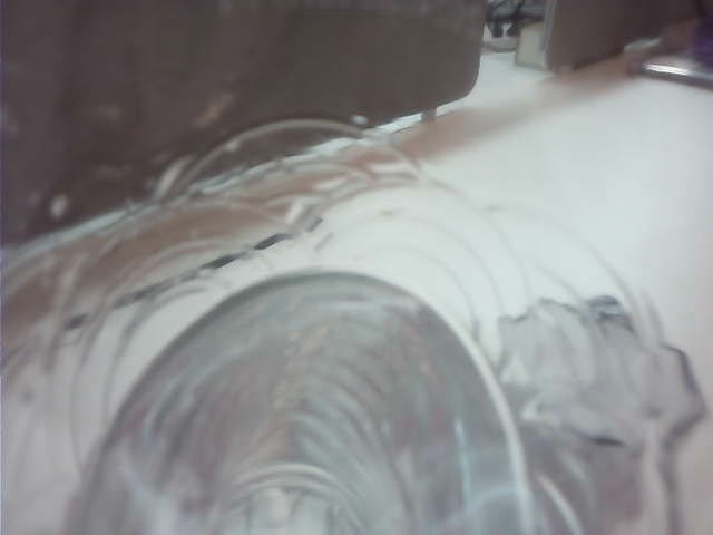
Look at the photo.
So how far away from us is the mug at x=607, y=379 in this picture? [cm]
33.8 cm from the camera.
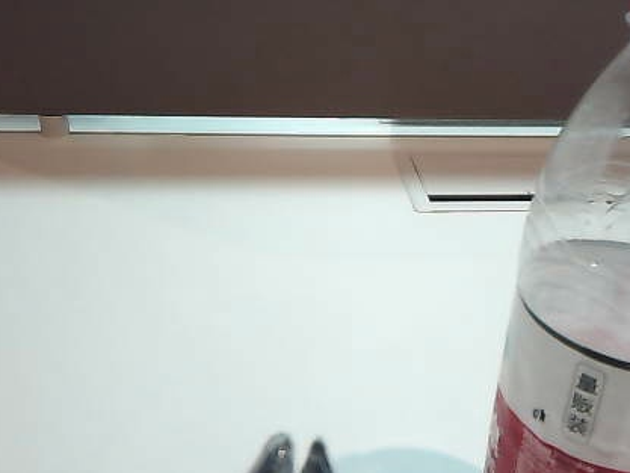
So how far away from us is pixel x=289, y=52 in this picture? [cm]
60.5 cm from the camera.
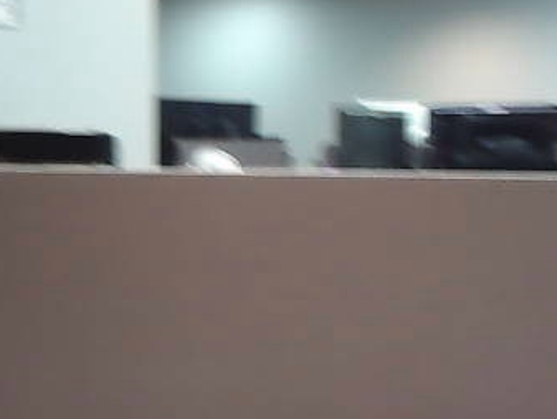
So how far away from us is the brown partition at x=280, y=351 in this picture? [cm]
66.7 cm from the camera.
